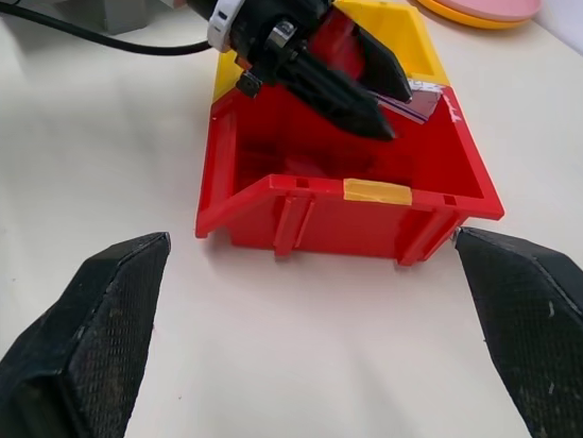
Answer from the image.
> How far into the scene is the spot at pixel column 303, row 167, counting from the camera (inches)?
12.5 in
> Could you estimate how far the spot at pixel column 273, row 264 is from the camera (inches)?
11.0 in
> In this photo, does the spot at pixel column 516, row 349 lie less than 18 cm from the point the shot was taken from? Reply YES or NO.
YES
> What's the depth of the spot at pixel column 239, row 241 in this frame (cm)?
26.9 cm
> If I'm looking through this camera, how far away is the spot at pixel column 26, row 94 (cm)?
32.7 cm
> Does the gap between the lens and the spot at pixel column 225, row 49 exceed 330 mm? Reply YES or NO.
NO
